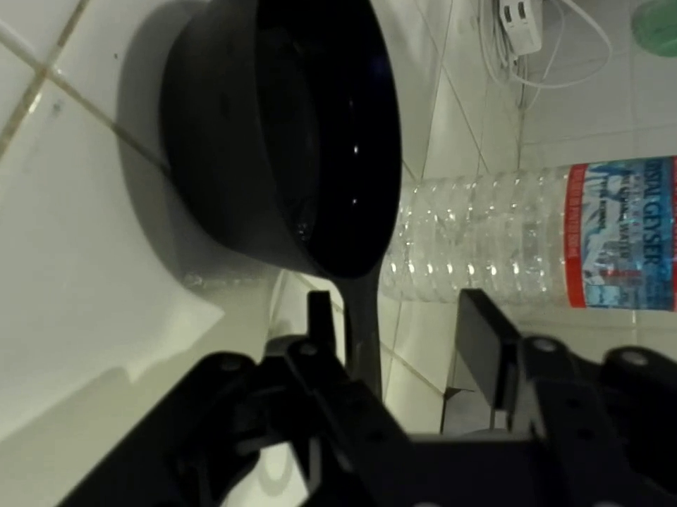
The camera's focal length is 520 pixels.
Find the distance between point (x=602, y=472) and the camera. Use centimetres. Answer in a sentence. The camera sees point (x=602, y=472) at a depth of 7.9 centimetres.
Now determine: point (x=194, y=258) or the black cup at (x=218, y=134), which is farther from the camera? Answer in a sentence. In terms of distance to the camera, between point (x=194, y=258) and the black cup at (x=218, y=134) the larger belongs to point (x=194, y=258).
depth of point (x=161, y=148)
Use centimetres. Answer in a sentence. From where the picture was taken, point (x=161, y=148) is about 15.7 centimetres away.
Looking at this photo, what's the depth of point (x=468, y=126) in centimetres? Answer in a sentence. In this image, the depth of point (x=468, y=126) is roughly 45.1 centimetres.
How far does the camera sit from point (x=103, y=222) in centimetres? Answer in a sentence. Point (x=103, y=222) lies at roughly 13.9 centimetres from the camera.
Does the camera see point (x=574, y=251) at a greater distance than point (x=210, y=182)? Yes.
How far is point (x=468, y=126) away from the black cup at (x=218, y=134) in centimetres? Answer in a sentence. The black cup at (x=218, y=134) lies at a distance from point (x=468, y=126) of about 35.2 centimetres.
How far is point (x=161, y=148) located from point (x=602, y=472) in centimetres? Answer in a sentence. distance from point (x=161, y=148) to point (x=602, y=472) is roughly 13.8 centimetres
